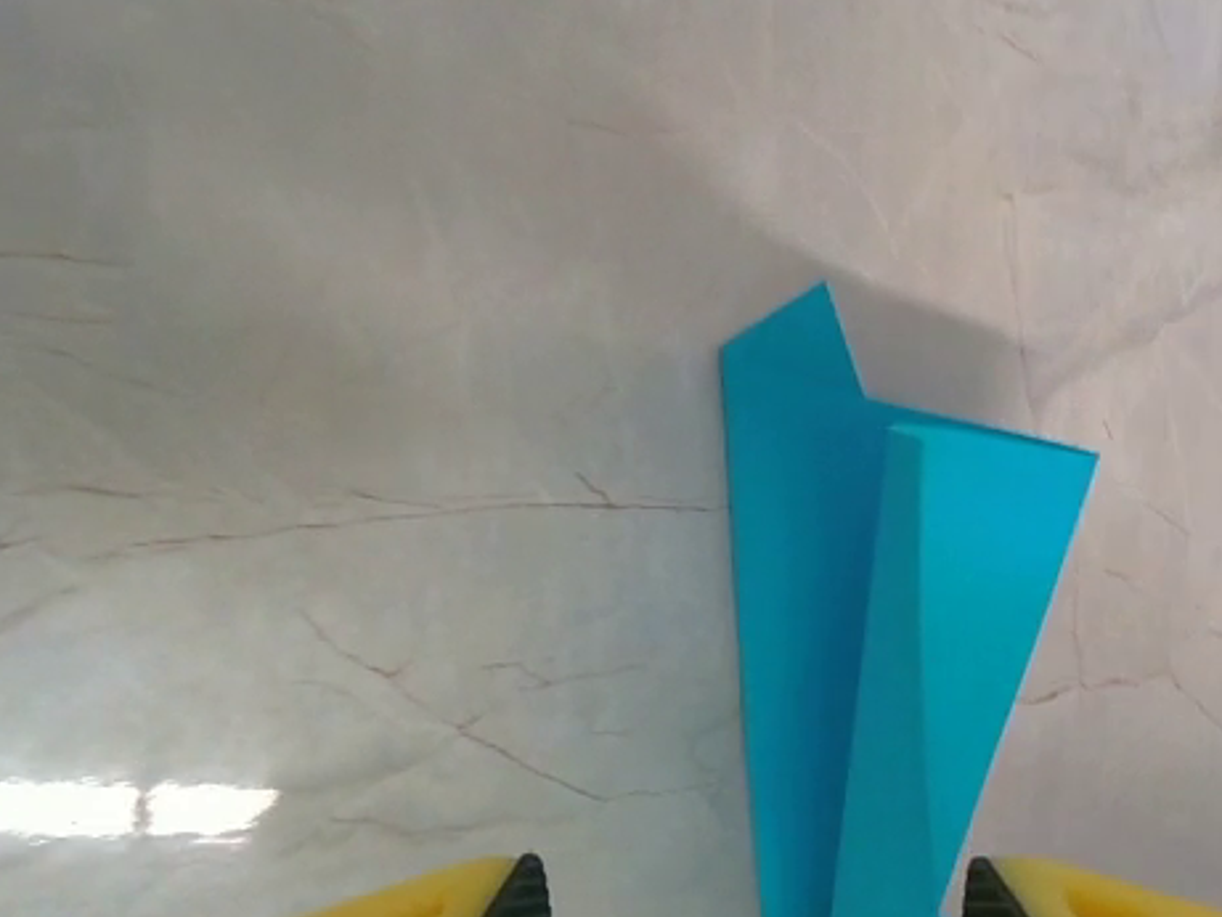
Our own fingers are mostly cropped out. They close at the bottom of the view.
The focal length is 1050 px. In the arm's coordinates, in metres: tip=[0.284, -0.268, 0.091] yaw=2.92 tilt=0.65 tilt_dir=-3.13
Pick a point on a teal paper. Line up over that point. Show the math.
Teal paper: pixel (852, 534)
Spot straight below the gripper: (446, 638)
Offset right in the picture ~ 0.068 m
Offset up in the picture ~ 0.005 m
Picture right, in the arm's axes = (cos(yaw), sin(yaw)) = (cos(2.92), sin(2.92)) = (-0.976, 0.220)
Picture up, in the arm's axes = (-sin(yaw), cos(yaw)) = (-0.220, -0.976)
Move = offset right * picture right + offset up * picture up = 0.068 * (-0.976, 0.220) + 0.005 * (-0.220, -0.976) = (-0.067, 0.010) m
New position = tip + move = (0.284, -0.268) + (-0.067, 0.010) = (0.217, -0.258) m
Distance to move = sqrt((-0.067)**2 + 0.010**2) = 0.068 m
Lined up before the move (within 0.02 m)? 0.068 >= 0.02, so no
